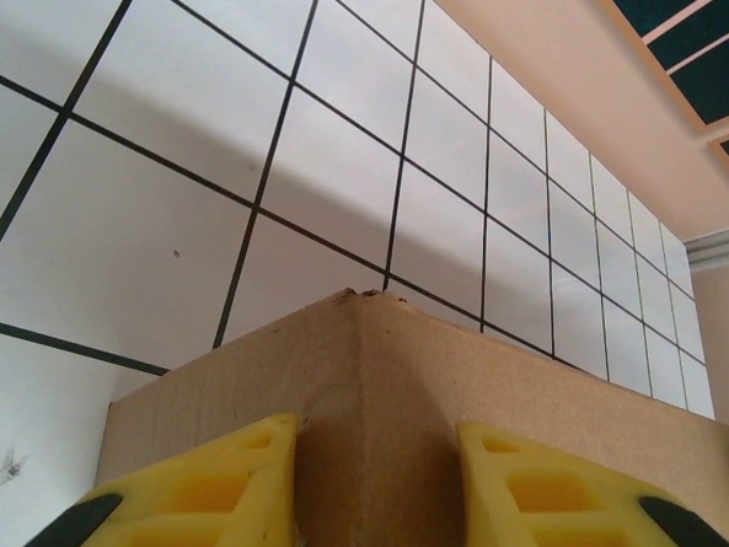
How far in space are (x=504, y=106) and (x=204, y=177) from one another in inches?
13.86

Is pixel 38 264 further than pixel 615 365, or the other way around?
pixel 615 365

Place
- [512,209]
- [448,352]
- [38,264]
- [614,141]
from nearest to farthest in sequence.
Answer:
[448,352] < [38,264] < [512,209] < [614,141]

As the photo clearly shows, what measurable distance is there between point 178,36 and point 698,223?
0.781 metres

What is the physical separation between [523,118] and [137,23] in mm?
391

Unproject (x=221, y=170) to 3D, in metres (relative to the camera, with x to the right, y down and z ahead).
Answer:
(-0.078, -0.057, 0.266)

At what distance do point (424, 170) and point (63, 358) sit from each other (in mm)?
276

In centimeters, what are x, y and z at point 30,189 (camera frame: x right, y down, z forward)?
(-14.1, -3.5, 20.4)

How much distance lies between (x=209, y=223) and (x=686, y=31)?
502mm

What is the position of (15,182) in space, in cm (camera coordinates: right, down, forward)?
(-14.6, -3.8, 20.2)

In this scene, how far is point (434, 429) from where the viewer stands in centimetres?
8.9

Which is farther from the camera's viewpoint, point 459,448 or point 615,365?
point 615,365

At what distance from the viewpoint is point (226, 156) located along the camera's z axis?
0.888 feet

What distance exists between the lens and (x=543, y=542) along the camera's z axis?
0.060m

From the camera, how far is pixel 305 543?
3.15 inches

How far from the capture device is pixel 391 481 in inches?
3.06

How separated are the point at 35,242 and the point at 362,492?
0.628 ft

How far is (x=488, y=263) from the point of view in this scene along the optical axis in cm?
40.4

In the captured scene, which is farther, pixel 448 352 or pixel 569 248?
pixel 569 248

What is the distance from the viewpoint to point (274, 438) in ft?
0.262

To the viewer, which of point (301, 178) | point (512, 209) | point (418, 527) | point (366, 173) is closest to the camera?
point (418, 527)

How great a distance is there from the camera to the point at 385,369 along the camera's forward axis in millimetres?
90

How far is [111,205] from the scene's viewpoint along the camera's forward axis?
0.736 ft
